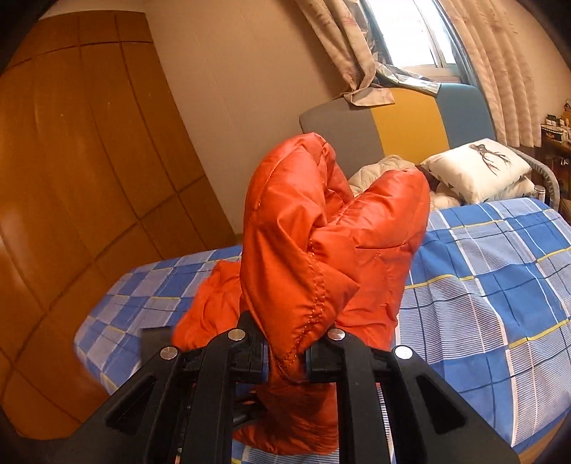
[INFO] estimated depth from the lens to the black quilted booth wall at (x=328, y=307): not in view
